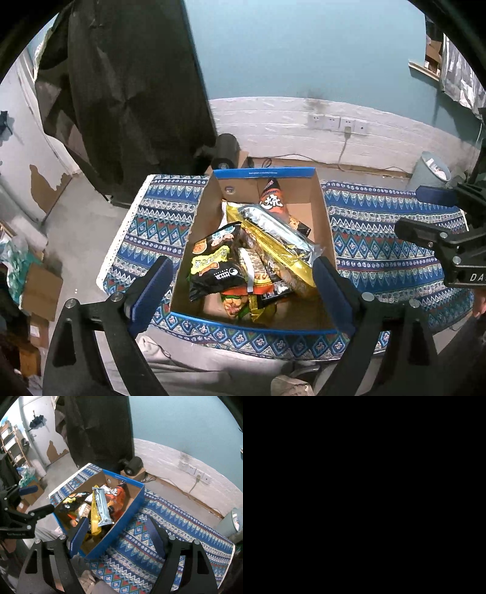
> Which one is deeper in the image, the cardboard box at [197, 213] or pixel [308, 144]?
Pixel [308, 144]
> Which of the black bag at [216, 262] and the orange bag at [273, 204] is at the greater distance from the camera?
The orange bag
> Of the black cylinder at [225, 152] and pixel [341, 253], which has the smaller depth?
Pixel [341, 253]
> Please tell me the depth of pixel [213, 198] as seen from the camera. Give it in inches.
15.8 in
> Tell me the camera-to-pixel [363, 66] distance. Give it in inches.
20.2 in
